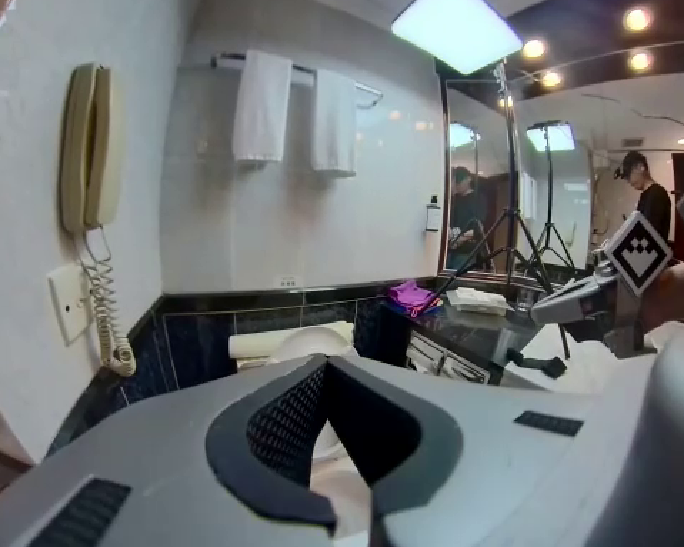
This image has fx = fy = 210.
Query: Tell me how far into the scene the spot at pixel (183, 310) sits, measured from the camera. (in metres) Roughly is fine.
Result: That's 0.58 m.
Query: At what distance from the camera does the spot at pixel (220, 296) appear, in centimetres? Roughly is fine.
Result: About 63 cm from the camera.
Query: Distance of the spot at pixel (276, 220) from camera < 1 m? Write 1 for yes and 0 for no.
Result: 1
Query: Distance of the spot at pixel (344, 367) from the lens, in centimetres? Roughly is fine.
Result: 10 cm.
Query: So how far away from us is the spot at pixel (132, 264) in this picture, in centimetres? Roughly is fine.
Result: Around 35 cm.
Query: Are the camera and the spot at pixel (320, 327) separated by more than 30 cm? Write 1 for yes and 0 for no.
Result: 1
